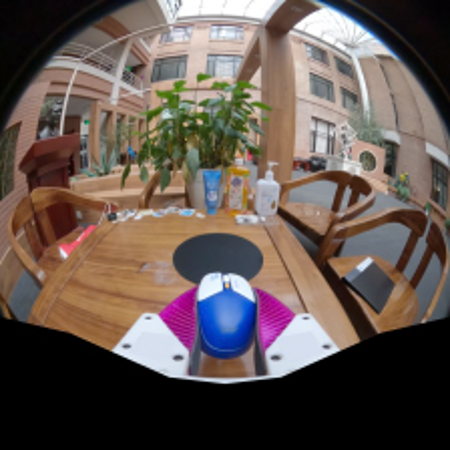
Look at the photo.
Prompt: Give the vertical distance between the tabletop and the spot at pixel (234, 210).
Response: 0.8 inches

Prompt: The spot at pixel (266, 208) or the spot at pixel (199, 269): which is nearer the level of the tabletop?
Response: the spot at pixel (199, 269)

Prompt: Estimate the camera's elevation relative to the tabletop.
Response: 9.8 inches

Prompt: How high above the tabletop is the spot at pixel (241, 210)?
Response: 0.8 inches

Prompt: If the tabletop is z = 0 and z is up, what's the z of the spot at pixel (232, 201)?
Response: 2.1 inches

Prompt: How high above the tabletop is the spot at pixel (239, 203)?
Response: 1.9 inches

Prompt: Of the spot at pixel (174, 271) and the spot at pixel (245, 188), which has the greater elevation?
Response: the spot at pixel (245, 188)

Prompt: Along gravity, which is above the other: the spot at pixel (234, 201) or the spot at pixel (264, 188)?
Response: the spot at pixel (264, 188)

